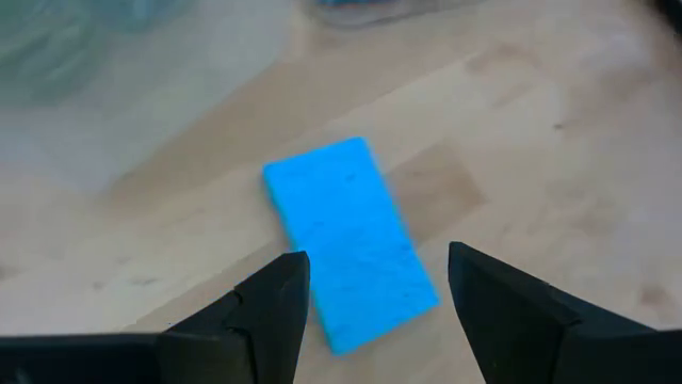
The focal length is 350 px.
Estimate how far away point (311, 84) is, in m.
0.22
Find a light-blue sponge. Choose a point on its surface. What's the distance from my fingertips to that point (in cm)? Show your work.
Where the fingertips would meet: at (375, 255), depth ~ 11.0 cm
Light-blue sponge: at (370, 284), depth ~ 17.4 cm
Ahead = object depth - fingertip depth = 17.4 - 11.0 = 6.4 cm
Right of the fingertips ~ 0.3 cm
Down from the fingertips ~ 2.6 cm
Distance = sqrt(ahead**2 + right**2 + down**2) = sqrt(6.4**2 + 0.3**2 + 2.6**2) = 6.9 cm
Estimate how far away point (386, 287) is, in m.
0.18
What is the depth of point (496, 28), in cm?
26.9
